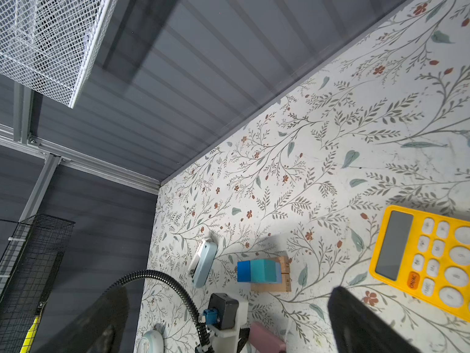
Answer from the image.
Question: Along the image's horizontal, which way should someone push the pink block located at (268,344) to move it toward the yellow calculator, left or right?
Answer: right

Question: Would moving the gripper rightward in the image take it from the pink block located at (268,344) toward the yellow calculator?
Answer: yes

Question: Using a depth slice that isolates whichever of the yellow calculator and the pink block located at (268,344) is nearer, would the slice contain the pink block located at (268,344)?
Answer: no

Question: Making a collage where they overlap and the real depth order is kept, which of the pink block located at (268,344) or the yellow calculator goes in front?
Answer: the yellow calculator

